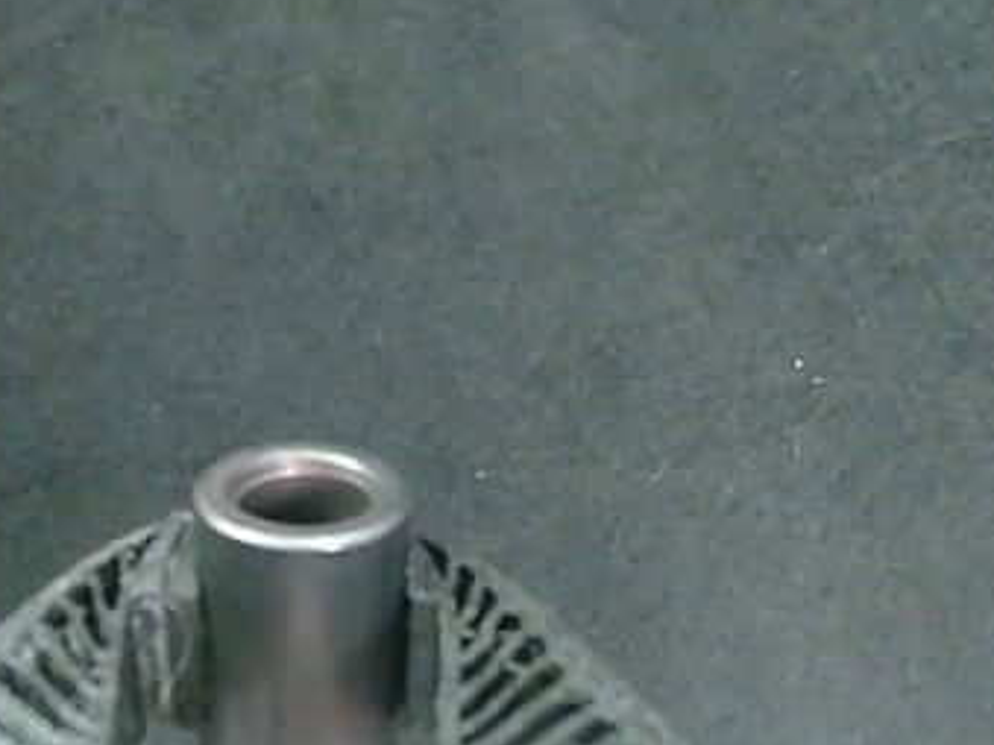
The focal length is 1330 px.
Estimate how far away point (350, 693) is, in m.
0.12
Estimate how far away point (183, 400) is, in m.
0.24
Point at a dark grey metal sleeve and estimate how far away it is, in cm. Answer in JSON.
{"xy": [271, 655], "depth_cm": 11.7}
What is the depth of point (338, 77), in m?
0.25
